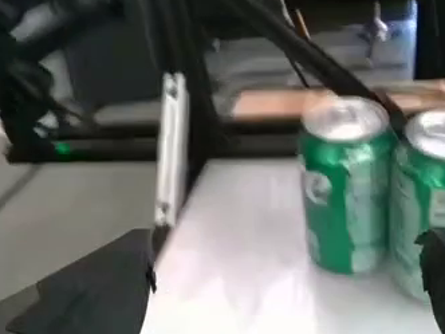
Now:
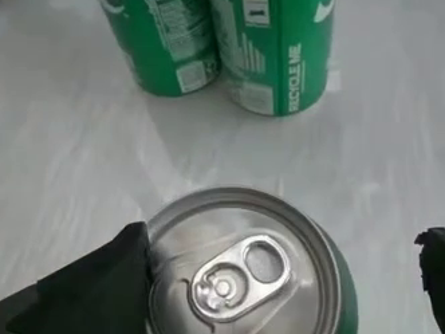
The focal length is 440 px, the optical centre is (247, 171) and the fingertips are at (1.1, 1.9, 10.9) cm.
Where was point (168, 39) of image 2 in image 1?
[353, 226]
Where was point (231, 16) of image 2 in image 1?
[416, 216]
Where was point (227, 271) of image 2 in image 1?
out of view
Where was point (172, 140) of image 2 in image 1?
[341, 312]
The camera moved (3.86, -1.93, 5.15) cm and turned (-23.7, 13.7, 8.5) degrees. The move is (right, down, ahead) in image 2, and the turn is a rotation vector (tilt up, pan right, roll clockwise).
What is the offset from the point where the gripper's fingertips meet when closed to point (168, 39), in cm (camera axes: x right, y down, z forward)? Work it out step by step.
Same point in image 1: (353, 226)
Lens distortion: small
Without the rotation = (353, 226) rotated by (23.7, -13.7, -8.5) degrees = (240, 32)
Shift in x = 240 - 168 = 72 px
Pixels from centre = 240 - 247 = -7 px
Depth = (focal length × move right - pixels from centre × move ahead) / shift = (440 × 3.86 - (-7) × 5.15) / 72 = (1698.4 - (-36.05)) / 72 = 1734.45 / 72 = 24.1 cm
Right of the camera = (x - centre x) × depth / focal length = (168 - 247) × 24.1 / 440 = -4.3 cm
Down from the camera = (y - centre y) × depth / focal length = (39 - 171) × 24.1 / 440 = -7.2 cm
Offset = (right, down, depth) - fingertips = (-4.3, -7.2, 24.1) - (1.1, 1.9, 10.9) = (-5.4, -9.1, 13.2) cm
Between the fingers? no
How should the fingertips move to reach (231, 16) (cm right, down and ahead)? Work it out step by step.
Same point in image 1: (416, 216)
Lens distortion: small
Without the rotation = (416, 216) rotated by (23.7, -13.7, -8.5) degrees = (299, 14)
Shift in x = 299 - 231 = 68 px
Pixels from centre = 299 - 247 = 52 px
Depth = (focal length × move right - pixels from centre × move ahead) / shift = (440 × 3.86 - 52 × 5.15) / 68 = (1698.4 - 267.8) / 68 = 1430.6 / 68 = 21.0 cm
Right of the camera = (x - centre x) × depth / focal length = (231 - 247) × 21.0 / 440 = -0.8 cm
Down from the camera = (y - centre y) × depth / focal length = (16 - 171) × 21.0 / 440 = -7.4 cm
Offset = (right, down, depth) - fingertips = (-0.8, -7.4, 21.0) - (1.1, 1.9, 10.9) = (-1.9, -9.3, 10.1) cm
Between the fingers? no
